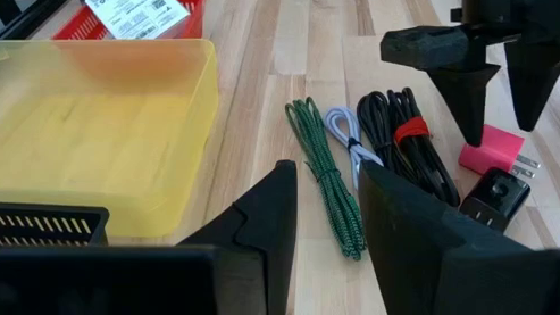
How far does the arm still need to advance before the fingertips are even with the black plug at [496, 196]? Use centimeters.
Roughly 12.9 cm.

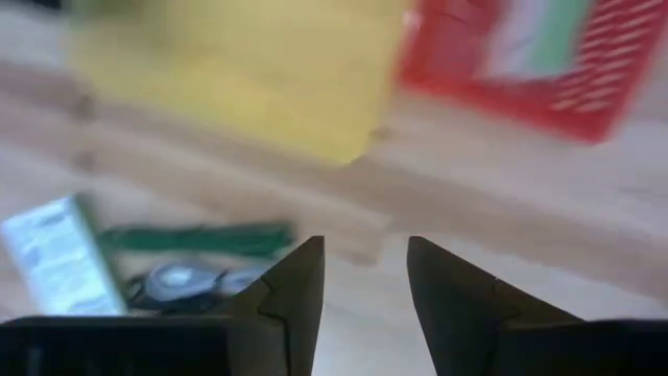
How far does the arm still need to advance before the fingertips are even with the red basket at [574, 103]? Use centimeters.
Roughly 8.5 cm.

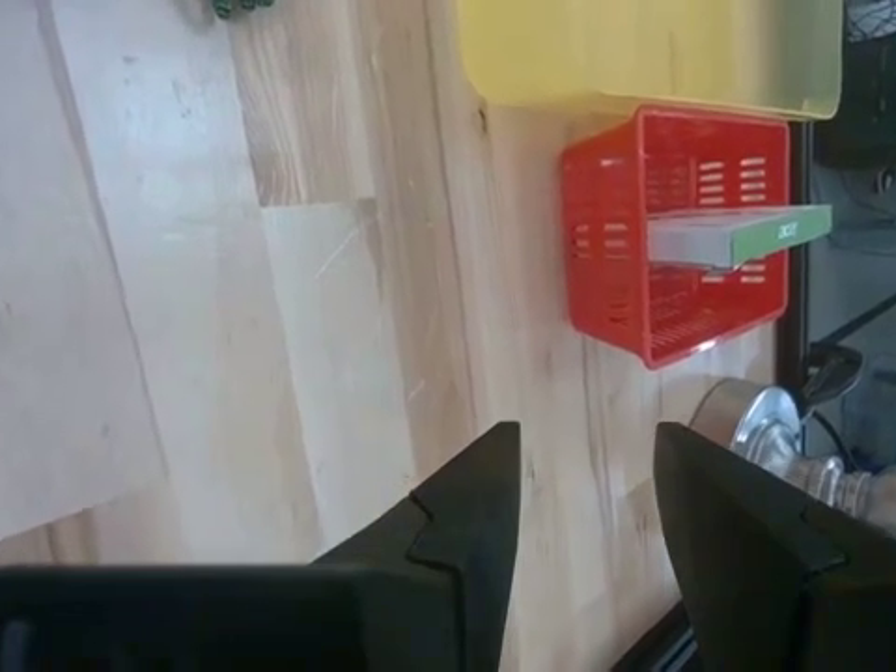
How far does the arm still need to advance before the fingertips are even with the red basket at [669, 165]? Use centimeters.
Roughly 28.1 cm.

